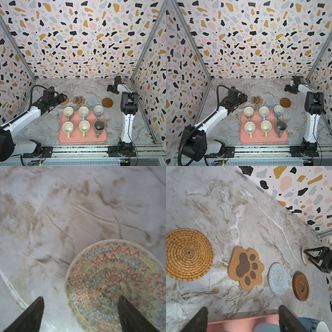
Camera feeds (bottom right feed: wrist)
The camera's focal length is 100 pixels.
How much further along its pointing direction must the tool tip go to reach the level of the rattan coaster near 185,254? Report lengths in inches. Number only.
5.3
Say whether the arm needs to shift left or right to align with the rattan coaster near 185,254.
left
